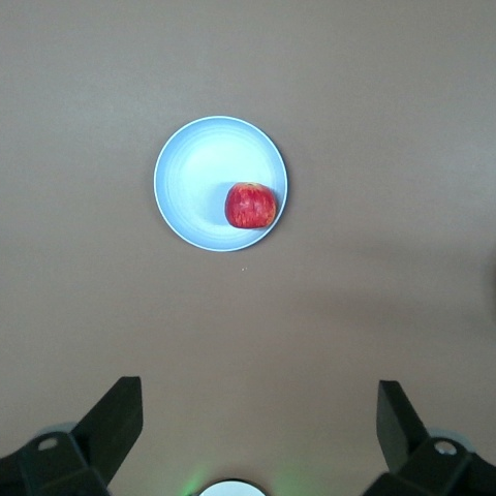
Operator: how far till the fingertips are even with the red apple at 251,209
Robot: about 39.9 cm
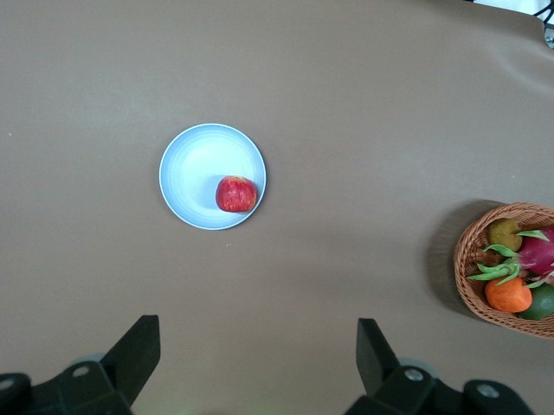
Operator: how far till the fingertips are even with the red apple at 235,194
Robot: about 43.0 cm
